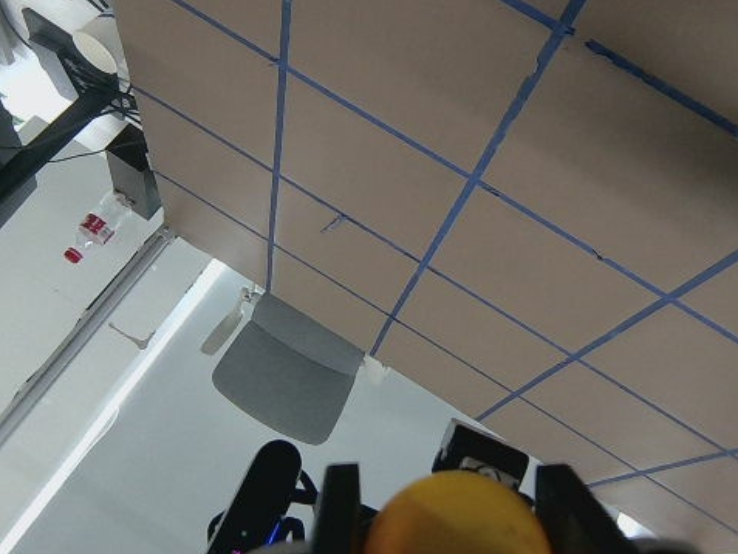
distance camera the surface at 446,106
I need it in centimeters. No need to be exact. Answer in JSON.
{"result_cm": 68}
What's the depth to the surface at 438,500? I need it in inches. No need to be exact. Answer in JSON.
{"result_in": 6}
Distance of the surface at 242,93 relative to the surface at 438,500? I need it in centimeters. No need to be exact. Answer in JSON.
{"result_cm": 79}
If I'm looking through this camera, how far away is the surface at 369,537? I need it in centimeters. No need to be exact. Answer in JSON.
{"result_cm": 15}
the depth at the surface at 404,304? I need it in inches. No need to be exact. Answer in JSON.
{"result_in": 45}
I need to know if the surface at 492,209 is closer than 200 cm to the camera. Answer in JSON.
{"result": true}
